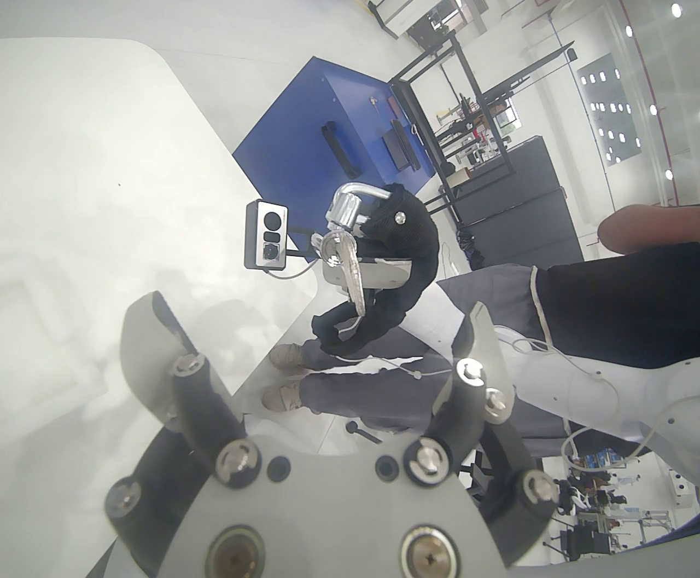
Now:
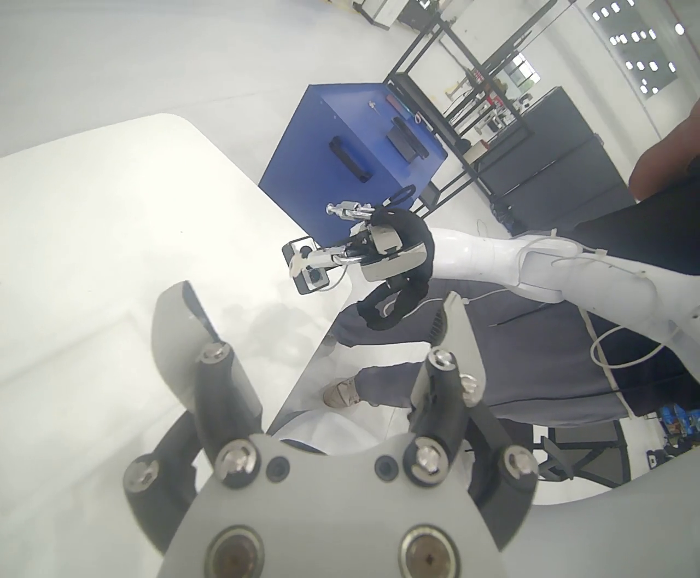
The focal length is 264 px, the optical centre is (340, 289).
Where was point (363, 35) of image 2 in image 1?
[371, 37]
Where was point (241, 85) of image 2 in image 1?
[236, 46]
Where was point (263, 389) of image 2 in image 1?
hidden
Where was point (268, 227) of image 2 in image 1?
[233, 203]
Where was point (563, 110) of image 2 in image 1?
[539, 158]
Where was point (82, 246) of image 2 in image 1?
out of view
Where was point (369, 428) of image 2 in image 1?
[306, 435]
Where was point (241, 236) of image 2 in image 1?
[198, 206]
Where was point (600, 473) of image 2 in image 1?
hidden
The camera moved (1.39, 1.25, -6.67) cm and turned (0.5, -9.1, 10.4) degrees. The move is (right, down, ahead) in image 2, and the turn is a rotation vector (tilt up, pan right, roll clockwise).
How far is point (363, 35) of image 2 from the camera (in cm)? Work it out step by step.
Match in image 1: (371, 37)
Lens distortion: too large to triangulate
Estimated depth ≈ 415.6 cm
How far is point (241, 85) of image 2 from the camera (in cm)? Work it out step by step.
Match in image 1: (236, 46)
Lens distortion: too large to triangulate
Estimated depth ≈ 177.1 cm
